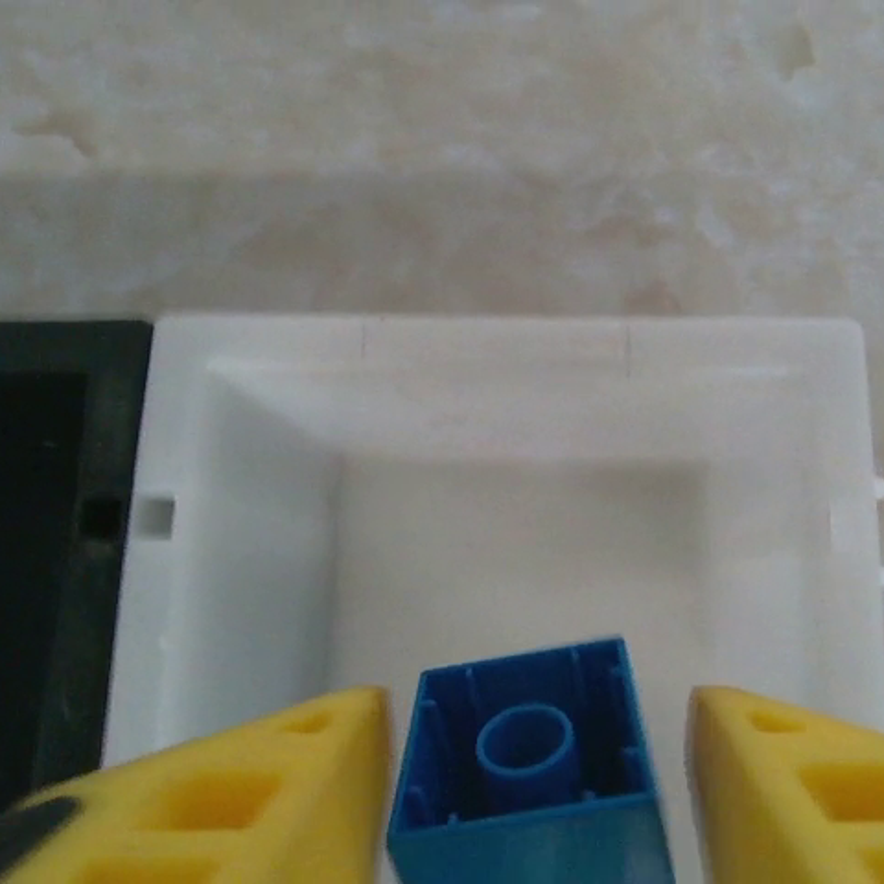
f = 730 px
**Question:** Is the blue lego left or right of the gripper, and by how much?
**Answer:** 0.2 cm left

**Question:** From the tips of the fingers, how far forward along the approach axis is the black container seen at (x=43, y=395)?
[A] 3.2 cm
[B] 1.8 cm
[C] 5.7 cm
[D] 1.0 cm
**Answer:** C

**Question:** How far must I translate sideways so my jaws align with the black container?
[A] 9.3 cm right
[B] 9.3 cm left
**Answer:** B

**Question:** If I want the jaws centered on the blue lego vertically in the wrist view, how far up or down do I go?
**Answer:** 1.2 cm down

